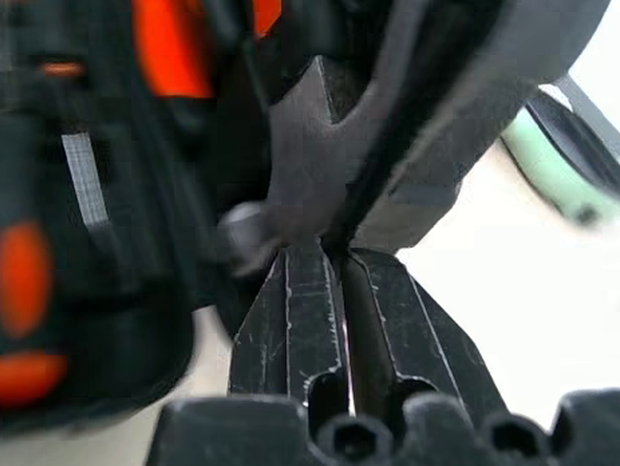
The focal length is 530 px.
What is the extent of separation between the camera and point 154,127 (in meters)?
0.193

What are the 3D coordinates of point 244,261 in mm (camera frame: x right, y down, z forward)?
(-16, 7, 130)

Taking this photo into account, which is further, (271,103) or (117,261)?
(117,261)

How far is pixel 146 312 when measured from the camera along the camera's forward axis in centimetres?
16.9

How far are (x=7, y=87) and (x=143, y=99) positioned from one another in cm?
4.5

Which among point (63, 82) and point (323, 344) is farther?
point (63, 82)

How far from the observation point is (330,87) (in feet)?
0.350

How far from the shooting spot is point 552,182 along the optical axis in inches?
19.28

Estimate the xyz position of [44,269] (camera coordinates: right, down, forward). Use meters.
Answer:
(-0.076, 0.010, 0.151)

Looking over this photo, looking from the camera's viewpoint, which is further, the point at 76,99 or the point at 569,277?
the point at 569,277

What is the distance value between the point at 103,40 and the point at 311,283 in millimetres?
168

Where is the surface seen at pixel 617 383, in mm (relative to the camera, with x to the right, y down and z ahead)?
(209, 102, 364)

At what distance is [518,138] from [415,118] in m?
0.458

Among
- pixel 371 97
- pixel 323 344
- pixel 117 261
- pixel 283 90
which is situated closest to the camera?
pixel 323 344

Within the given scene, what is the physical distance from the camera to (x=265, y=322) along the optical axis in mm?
74

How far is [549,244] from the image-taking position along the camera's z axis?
1.455ft

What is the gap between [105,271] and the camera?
165 mm

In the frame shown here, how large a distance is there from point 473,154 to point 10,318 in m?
0.122

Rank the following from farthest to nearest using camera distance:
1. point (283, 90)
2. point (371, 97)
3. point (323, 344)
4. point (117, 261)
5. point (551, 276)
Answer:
point (551, 276) → point (117, 261) → point (283, 90) → point (371, 97) → point (323, 344)

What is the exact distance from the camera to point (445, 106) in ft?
0.284

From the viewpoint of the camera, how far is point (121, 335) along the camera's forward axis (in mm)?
161

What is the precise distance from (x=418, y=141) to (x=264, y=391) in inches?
1.96

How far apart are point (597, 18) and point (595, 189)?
1.463 ft
